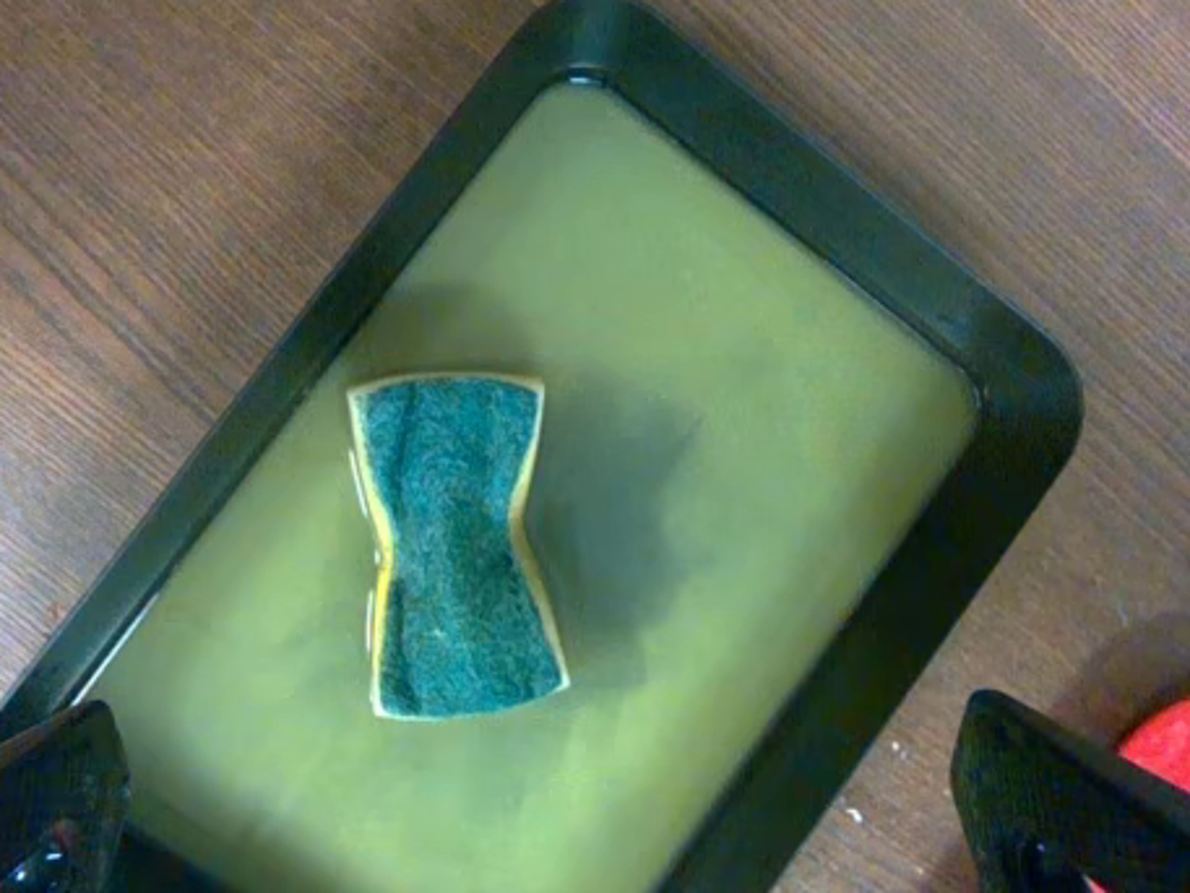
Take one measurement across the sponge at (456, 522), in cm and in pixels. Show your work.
Physical size ≈ 9.0 cm
Endpoints: (445, 375), (472, 715)
Apparent size = √((472 − 445)² + (715 − 375)²) = 341 px
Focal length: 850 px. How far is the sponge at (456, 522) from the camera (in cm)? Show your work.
Distance from the camera = focal length × physical size / apparent size = 850 × 9.0 / 341 = 22.4 cm
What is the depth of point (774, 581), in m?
0.262
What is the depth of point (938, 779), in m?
0.272
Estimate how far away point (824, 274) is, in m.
0.265
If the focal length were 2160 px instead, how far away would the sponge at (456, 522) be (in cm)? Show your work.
Distance from the camera = focal length × physical size / apparent size = 2160 × 9.0 / 341 = 57.0 cm
